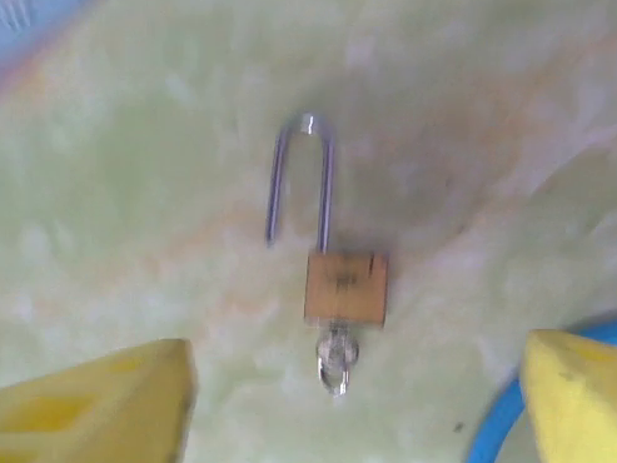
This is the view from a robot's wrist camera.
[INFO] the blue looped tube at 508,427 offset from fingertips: 5.5 cm right, 8.3 cm down, 4.8 cm forward
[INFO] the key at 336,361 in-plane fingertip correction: 0.7 cm left, 7.2 cm down
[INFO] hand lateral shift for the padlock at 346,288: 0.3 cm left
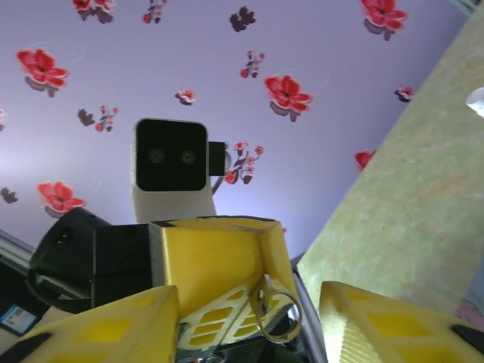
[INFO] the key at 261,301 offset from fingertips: 0.4 cm right, 0.1 cm down, 0.1 cm back
